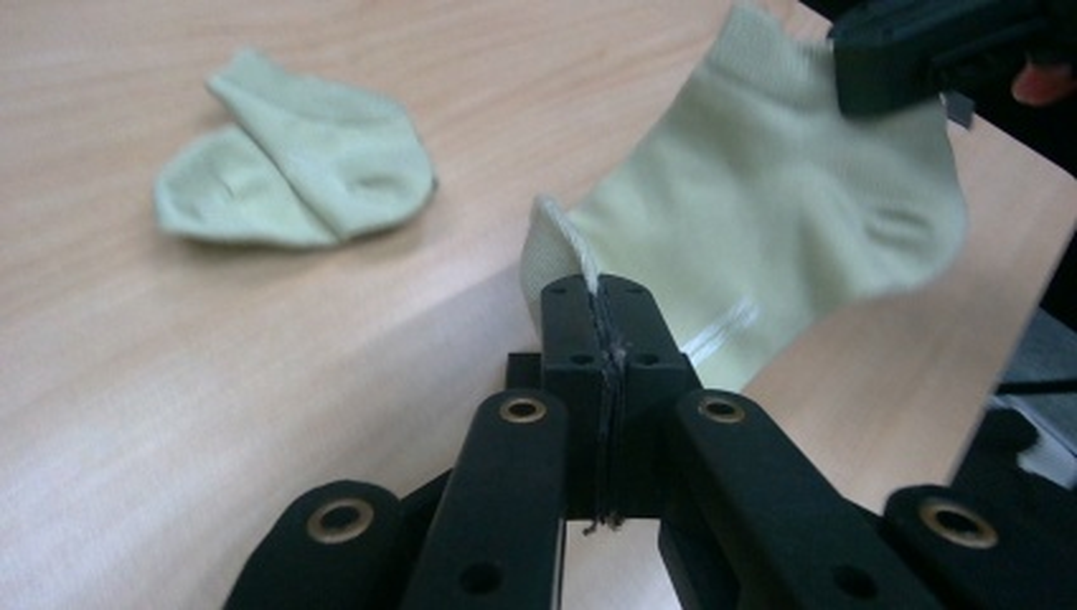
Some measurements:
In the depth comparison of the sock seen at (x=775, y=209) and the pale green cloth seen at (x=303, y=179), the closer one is the sock.
